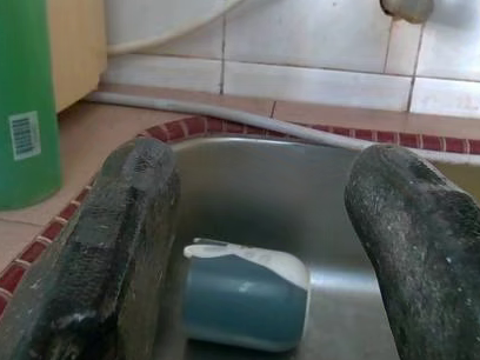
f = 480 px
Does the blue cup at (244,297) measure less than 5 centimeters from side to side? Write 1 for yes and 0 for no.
0
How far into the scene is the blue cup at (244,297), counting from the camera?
The depth is 35.4 centimeters.
